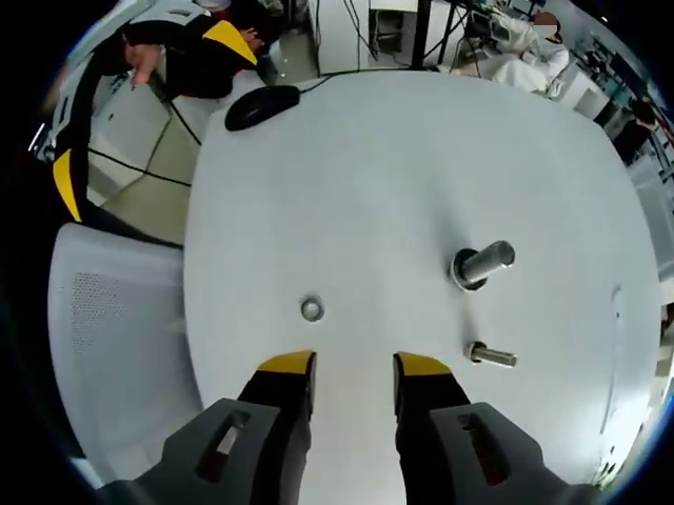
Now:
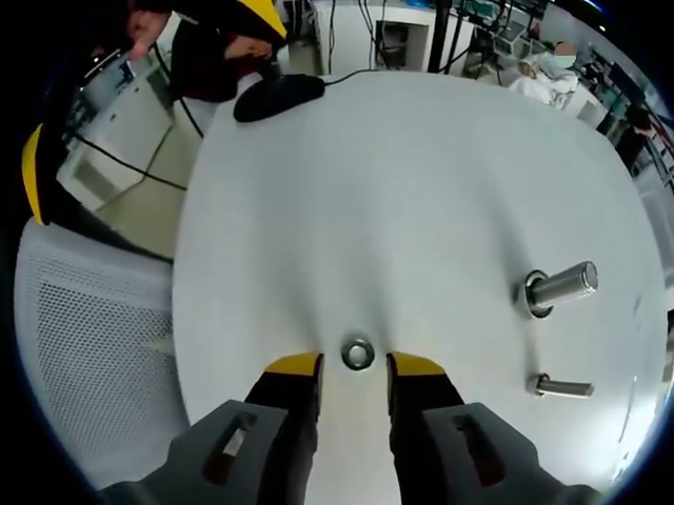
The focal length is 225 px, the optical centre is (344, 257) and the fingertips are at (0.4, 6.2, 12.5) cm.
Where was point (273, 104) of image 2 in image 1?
[257, 114]
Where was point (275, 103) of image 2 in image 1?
[259, 113]
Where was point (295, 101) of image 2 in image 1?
[276, 110]
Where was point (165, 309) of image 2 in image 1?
[178, 292]
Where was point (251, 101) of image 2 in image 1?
[239, 111]
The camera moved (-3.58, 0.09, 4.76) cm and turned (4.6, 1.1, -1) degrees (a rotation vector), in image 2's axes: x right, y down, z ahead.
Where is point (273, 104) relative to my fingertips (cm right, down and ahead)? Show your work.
In image 1: (257, 114)
Lens distortion: significant, but it mostly cancels in the depth
With the camera's turn undone = (257, 114) rotated by (-4.6, -1.1, 1) degrees = (258, 136)
Parallax in y = 136 − 104 = 32 px
Pixels from centre = 136 − 257 = -121 px
Depth = (focal length × move down − pixels from centre × move ahead) / parallax = (225 × 0.09 − (-121) × 4.76) / 32 = (20.25 − (-575.96)) / 32 = 596.21 / 32 = 18.6 cm
Right of the camera ≈ -7.5 cm
Down from the camera ≈ -15.9 cm
From the fingertips = (right, down, depth) − fingertips = (-7.5, -15.9, 18.6) − (0.4, 6.2, 12.5) = (-7.9, -22.1, 6.1) cm
Is that point where the fingertips would close? no
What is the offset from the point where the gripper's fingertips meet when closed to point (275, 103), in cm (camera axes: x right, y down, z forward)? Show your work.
In image 1: (259, 113)
Lens distortion: significant, but it mostly cancels in the depth
With the camera's turn undone = (259, 113) rotated by (-4.6, -1.1, 1) degrees = (260, 135)
Parallax in y = 135 − 103 = 32 px
Pixels from centre = 135 − 257 = -122 px
Depth = (focal length × move down − pixels from centre × move ahead) / parallax = (225 × 0.09 − (-122) × 4.76) / 32 = (20.25 − (-580.72)) / 32 = 600.97 / 32 = 18.8 cm
Right of the camera ≈ -7.3 cm
Down from the camera ≈ -16.2 cm
From the fingertips = (right, down, depth) − fingertips = (-7.3, -16.2, 18.8) − (0.4, 6.2, 12.5) = (-7.7, -22.4, 6.3) cm
Is that point where the fingertips would close? no
